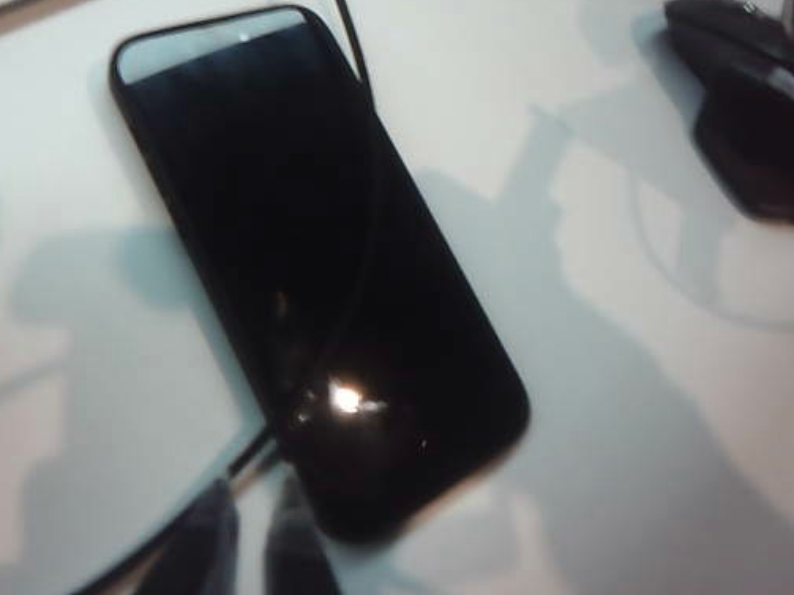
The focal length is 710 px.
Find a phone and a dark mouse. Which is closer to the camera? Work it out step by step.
Phone: at (385, 382), depth ≈ 21.5 cm
Dark mouse: at (758, 122), depth ≈ 31.4 cm
Depths: 21.5 < 31.4
Closer: phone
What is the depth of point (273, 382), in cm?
20.2
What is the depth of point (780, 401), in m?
0.28
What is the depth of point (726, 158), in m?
0.32
